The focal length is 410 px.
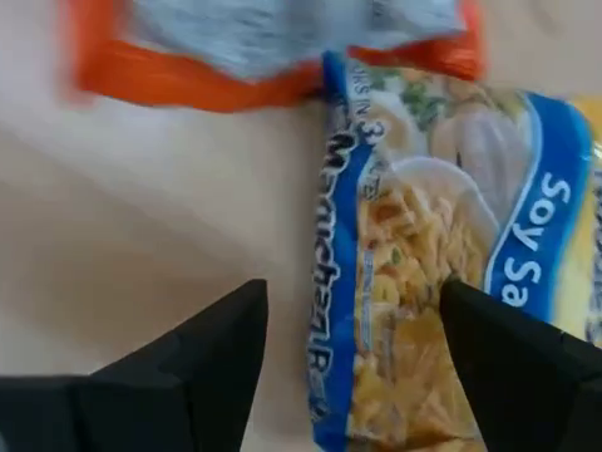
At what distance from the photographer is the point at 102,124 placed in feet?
0.347

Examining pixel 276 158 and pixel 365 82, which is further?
pixel 276 158

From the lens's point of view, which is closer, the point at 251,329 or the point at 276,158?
the point at 251,329

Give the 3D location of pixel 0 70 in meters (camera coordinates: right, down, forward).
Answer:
(-0.072, -0.037, 0.098)

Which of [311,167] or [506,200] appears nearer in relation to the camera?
[506,200]

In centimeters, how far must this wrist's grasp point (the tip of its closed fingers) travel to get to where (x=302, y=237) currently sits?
2.6

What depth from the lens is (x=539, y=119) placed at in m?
0.104

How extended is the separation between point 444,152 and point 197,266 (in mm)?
73

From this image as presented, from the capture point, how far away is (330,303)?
101 mm

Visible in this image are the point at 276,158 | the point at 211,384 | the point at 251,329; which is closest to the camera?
the point at 211,384

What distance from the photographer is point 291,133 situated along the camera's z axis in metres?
0.123

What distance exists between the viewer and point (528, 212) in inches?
4.00

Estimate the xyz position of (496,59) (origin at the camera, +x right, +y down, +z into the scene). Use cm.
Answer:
(7.3, -6.2, 14.8)

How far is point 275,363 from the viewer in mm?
124

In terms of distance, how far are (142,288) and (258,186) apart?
4.3cm

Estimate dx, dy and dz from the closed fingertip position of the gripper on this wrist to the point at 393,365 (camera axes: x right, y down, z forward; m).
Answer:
(0.010, 0.016, -0.008)

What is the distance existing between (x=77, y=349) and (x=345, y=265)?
7.3 cm

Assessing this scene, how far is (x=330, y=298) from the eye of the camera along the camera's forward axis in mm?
101

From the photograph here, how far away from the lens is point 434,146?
0.315 ft

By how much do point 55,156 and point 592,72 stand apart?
0.200 m

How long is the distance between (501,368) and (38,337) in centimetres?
10.8

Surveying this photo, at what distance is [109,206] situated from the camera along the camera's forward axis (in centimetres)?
10.7

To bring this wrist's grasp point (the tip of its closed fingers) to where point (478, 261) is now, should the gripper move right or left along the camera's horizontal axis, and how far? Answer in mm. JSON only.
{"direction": "right", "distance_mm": 31}

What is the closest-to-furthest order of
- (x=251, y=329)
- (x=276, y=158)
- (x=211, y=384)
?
(x=211, y=384) → (x=251, y=329) → (x=276, y=158)

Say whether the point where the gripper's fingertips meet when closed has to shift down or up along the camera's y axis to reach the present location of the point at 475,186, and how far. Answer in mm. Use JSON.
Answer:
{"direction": "up", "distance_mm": 29}

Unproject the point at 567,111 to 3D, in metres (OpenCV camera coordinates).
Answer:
(0.073, -0.031, 0.108)

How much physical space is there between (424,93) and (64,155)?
91mm
